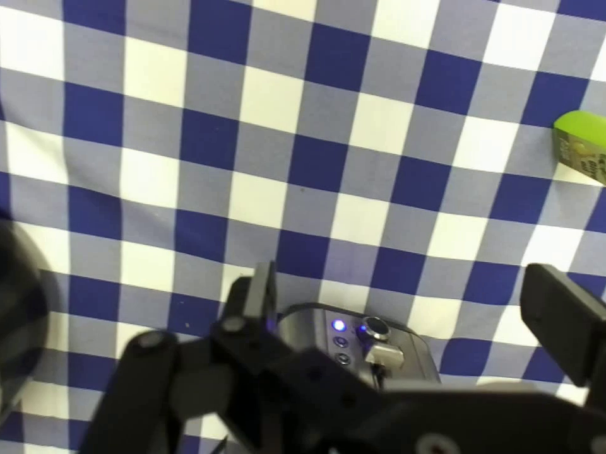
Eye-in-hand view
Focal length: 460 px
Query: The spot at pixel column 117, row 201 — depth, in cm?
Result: I'd say 39.3 cm.
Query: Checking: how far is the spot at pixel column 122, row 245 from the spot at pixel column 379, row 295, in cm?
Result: Roughly 23.5 cm.
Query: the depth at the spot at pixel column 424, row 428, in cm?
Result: 7.5 cm or so.
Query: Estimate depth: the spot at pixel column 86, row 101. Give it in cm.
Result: 36.4 cm or so.
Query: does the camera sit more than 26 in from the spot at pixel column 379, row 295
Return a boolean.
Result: false
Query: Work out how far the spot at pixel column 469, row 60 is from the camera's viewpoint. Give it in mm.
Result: Maybe 356 mm.
